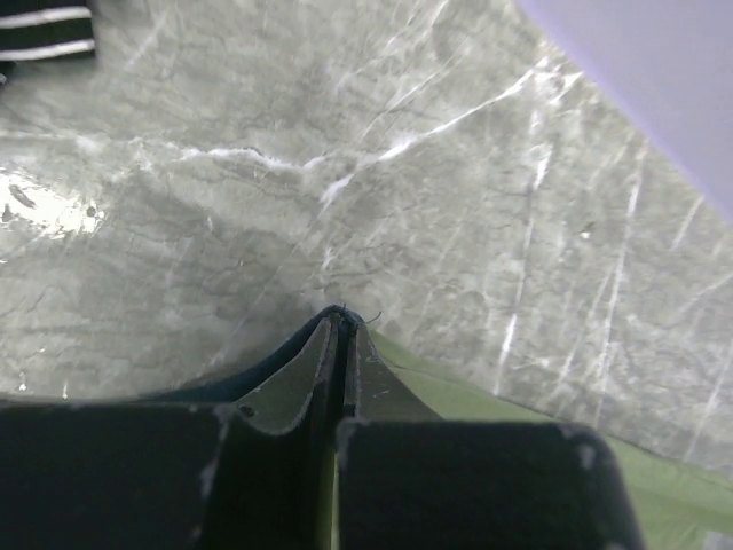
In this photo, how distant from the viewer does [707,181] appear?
362 mm

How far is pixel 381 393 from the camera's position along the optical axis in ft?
0.286

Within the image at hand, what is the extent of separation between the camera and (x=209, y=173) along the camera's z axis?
0.186m

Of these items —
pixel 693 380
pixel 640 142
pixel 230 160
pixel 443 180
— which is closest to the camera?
pixel 230 160

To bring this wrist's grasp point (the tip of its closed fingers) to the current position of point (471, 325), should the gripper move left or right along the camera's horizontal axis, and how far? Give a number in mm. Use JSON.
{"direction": "right", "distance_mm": 68}

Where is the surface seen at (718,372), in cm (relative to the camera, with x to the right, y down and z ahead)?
(32.7, 8.8, 40.9)

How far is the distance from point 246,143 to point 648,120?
0.961ft

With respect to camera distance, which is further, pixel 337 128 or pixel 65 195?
pixel 337 128

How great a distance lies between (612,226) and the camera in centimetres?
31.9

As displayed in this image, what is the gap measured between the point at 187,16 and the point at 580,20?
0.732ft

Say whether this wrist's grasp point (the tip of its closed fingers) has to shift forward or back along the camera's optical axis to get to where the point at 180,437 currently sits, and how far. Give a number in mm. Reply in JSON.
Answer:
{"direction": "back", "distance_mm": 117}

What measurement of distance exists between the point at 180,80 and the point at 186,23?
0.023 metres

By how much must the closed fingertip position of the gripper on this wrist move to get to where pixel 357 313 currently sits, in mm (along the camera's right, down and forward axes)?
(2, 0, 75)

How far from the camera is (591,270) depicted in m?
0.310

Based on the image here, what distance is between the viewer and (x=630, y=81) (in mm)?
294

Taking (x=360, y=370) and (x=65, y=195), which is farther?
(x=65, y=195)

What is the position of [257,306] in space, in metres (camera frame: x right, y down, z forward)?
(-0.048, 0.013, 0.199)

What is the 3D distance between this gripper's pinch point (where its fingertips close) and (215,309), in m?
0.071

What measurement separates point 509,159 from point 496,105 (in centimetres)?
3.2

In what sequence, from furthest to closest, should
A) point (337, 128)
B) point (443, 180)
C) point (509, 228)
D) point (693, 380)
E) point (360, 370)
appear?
point (693, 380)
point (509, 228)
point (443, 180)
point (337, 128)
point (360, 370)

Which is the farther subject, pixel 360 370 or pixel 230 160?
pixel 230 160

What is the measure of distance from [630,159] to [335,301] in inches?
9.97

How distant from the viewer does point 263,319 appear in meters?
0.201

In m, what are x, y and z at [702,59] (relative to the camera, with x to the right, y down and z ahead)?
(0.197, -0.128, 0.259)

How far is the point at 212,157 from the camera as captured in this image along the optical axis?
0.612 feet

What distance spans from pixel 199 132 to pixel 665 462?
42.2 centimetres

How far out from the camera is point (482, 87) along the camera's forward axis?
0.254 m
